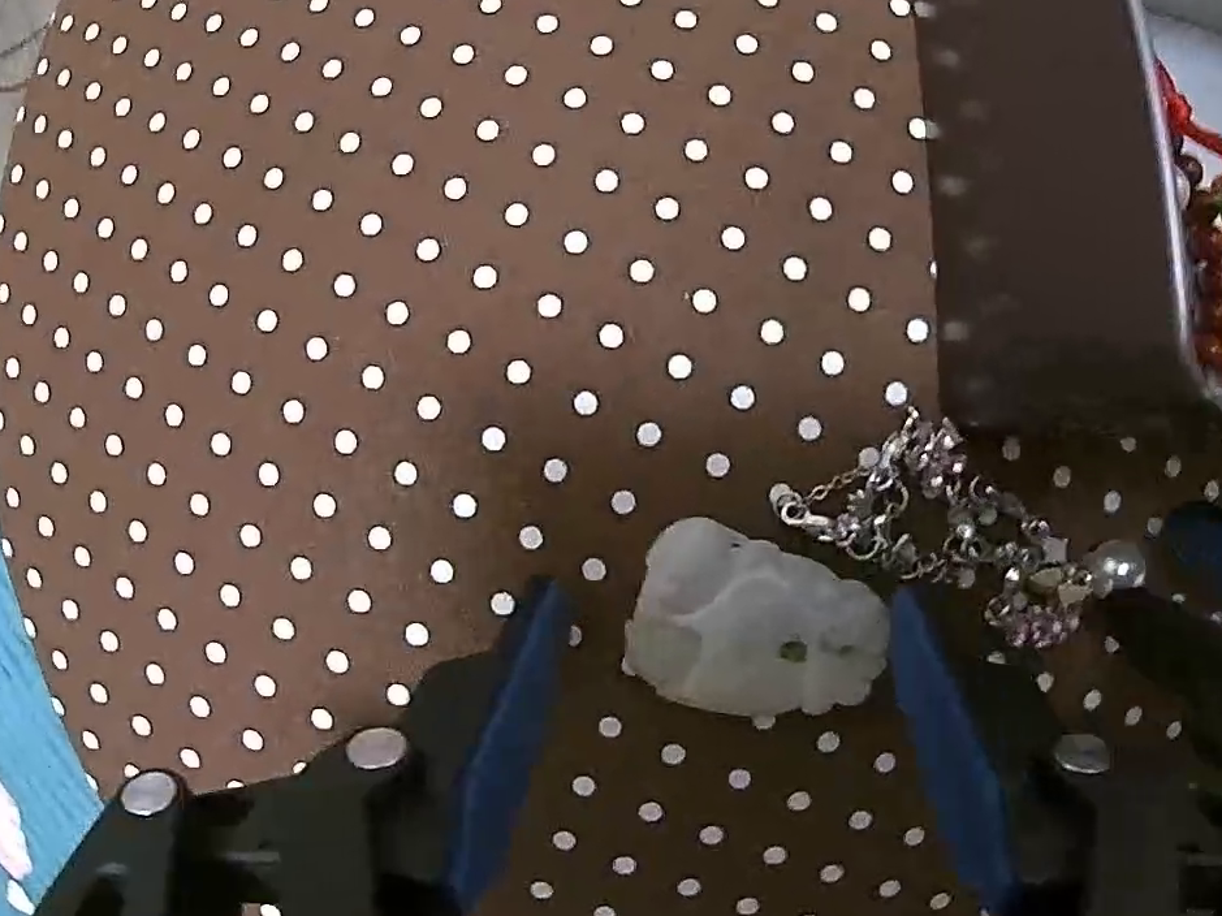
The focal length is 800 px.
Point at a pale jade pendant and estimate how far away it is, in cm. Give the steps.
Position in the image: (750, 634)
Opposite edges: (639, 591), (875, 680)
Span in the image = √((875 − 639)² + (680 − 591)²) = 252 px
Physical span ≈ 4.6 cm
Distance from the camera = focal length × physical span ÷ span in the image = 800 × 4.6 ÷ 252 = 14.6 cm
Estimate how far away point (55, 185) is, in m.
0.136
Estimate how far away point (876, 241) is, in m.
0.153
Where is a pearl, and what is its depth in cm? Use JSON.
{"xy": [1118, 567], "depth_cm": 14.5}
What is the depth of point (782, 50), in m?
0.154
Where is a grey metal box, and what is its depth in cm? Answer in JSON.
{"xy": [1040, 236], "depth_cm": 10.8}
